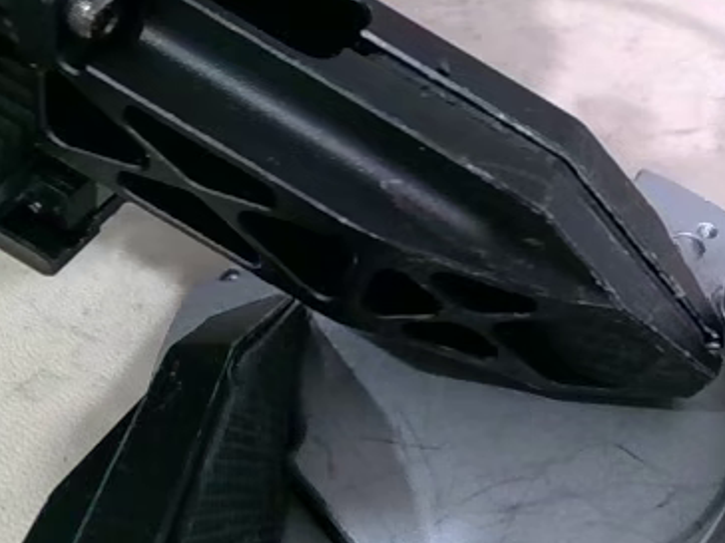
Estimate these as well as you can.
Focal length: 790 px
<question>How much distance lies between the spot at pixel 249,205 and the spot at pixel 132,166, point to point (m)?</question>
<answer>That's roughly 0.015 m.</answer>
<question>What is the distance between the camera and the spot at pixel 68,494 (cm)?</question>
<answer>The depth is 6.8 cm.</answer>
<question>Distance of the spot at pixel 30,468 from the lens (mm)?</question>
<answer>Around 129 mm.</answer>
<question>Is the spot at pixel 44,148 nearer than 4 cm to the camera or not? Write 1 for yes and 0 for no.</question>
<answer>0</answer>
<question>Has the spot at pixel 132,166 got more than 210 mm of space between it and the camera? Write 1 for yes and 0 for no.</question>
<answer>0</answer>
